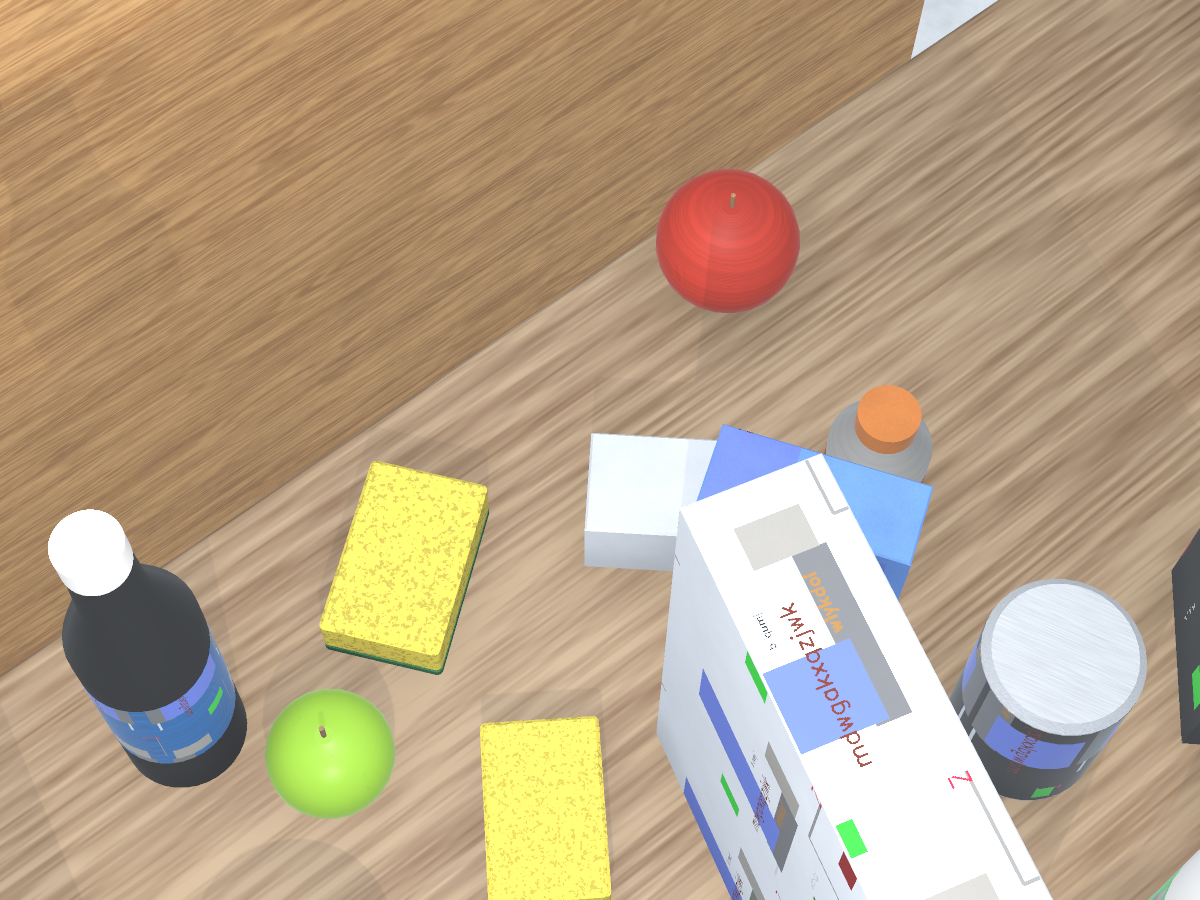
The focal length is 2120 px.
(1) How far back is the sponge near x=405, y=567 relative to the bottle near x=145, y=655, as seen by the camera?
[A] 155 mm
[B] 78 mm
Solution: [A]
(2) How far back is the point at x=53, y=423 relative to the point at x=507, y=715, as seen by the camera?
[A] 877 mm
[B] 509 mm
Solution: [B]
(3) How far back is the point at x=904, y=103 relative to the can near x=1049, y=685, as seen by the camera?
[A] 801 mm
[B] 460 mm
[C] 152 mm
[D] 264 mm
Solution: [D]
